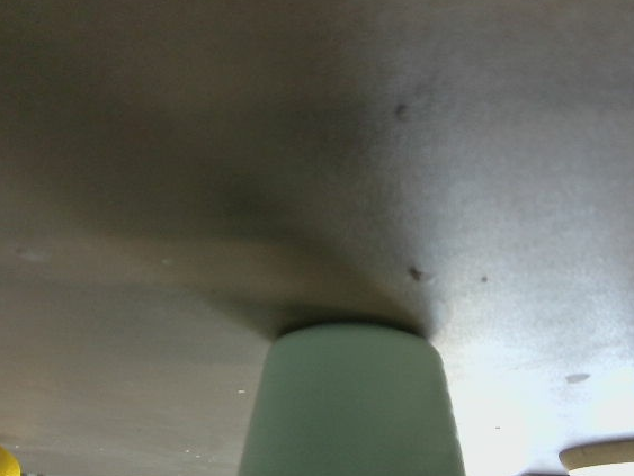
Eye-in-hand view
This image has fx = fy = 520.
- Looking at this photo, is point x=480, y=172 or point x=212, y=238 farther from where the picture was taken?
- Point x=212, y=238.
- For the log: distance between point x=604, y=350 and point x=197, y=116? In mm, please.
- About 150 mm.
- Camera-to-point x=326, y=412 range? In mm, please.
- About 133 mm.
- Let me know the depth of point x=197, y=116. In mm, please.
- About 80 mm.
- From where this photo was taken, how far away is point x=604, y=350? In mm, please.
- About 166 mm.
- In this image, is point x=391, y=39 over 31 mm away from the camera? (yes/no)
- Yes.
- So is point x=162, y=402 further from the camera than 400 mm, would you say? (yes/no)
- No.
- Using depth, how far is point x=212, y=238 from point x=480, y=172? In mm, please.
- About 58 mm.
